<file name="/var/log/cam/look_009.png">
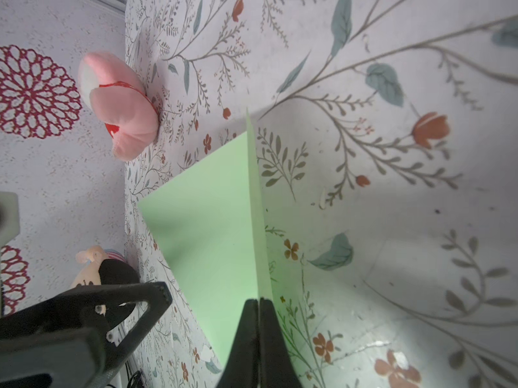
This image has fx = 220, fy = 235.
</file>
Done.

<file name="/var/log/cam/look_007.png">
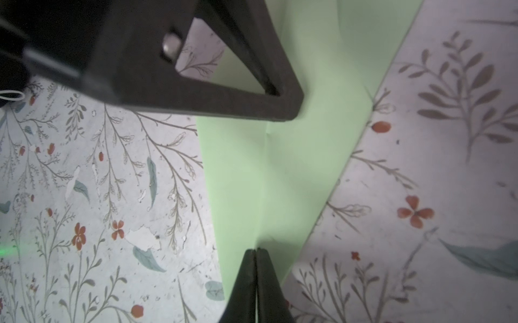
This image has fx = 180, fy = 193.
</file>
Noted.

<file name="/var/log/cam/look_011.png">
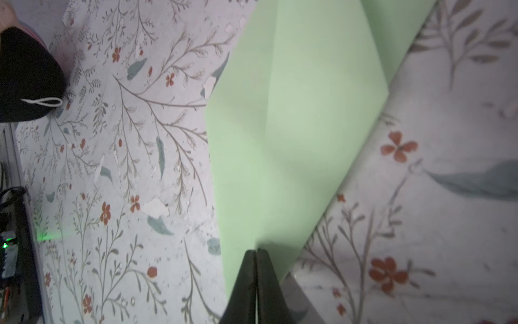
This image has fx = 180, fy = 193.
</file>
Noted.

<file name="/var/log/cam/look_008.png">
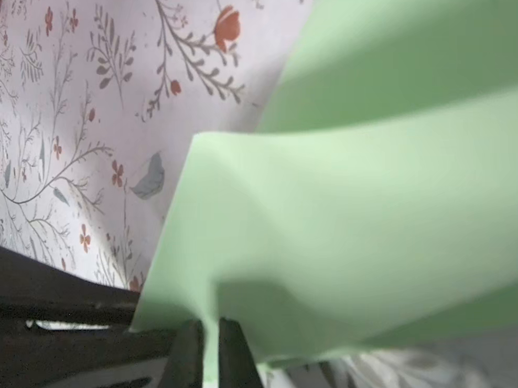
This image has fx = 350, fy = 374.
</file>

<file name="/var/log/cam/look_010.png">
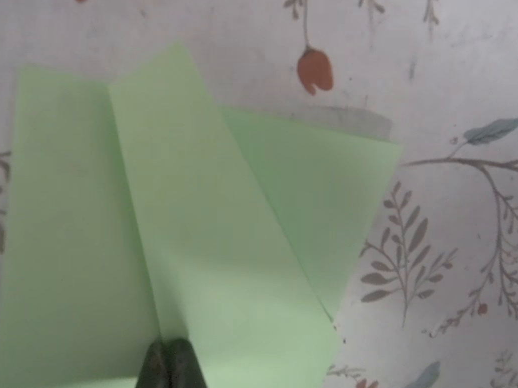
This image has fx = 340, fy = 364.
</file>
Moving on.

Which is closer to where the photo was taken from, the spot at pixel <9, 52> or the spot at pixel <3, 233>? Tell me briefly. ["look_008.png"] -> the spot at pixel <9, 52>
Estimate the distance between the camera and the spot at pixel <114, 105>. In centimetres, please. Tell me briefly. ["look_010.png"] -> About 6.6 cm from the camera.
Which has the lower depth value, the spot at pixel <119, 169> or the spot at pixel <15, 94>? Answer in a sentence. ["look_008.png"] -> The spot at pixel <119, 169> is nearer the lens.
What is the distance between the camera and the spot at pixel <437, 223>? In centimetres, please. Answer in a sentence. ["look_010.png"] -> It's roughly 13.1 cm from the lens.
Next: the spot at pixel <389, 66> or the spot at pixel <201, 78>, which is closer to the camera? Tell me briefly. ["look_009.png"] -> The spot at pixel <389, 66>, by the look of it.
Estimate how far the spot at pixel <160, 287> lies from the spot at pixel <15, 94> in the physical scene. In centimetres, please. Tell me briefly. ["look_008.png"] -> Just about 25.9 cm.
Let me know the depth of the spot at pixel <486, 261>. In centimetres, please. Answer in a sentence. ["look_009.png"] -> It's 7.1 cm away.
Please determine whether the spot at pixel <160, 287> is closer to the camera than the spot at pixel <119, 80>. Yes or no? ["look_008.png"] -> Yes.
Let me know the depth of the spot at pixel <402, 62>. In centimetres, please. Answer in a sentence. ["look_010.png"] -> I'd estimate 10.0 cm.
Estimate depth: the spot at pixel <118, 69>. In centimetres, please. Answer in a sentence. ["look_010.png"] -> Its depth is about 6.4 cm.
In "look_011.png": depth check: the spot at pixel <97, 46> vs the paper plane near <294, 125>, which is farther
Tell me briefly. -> The spot at pixel <97, 46>, by depth.
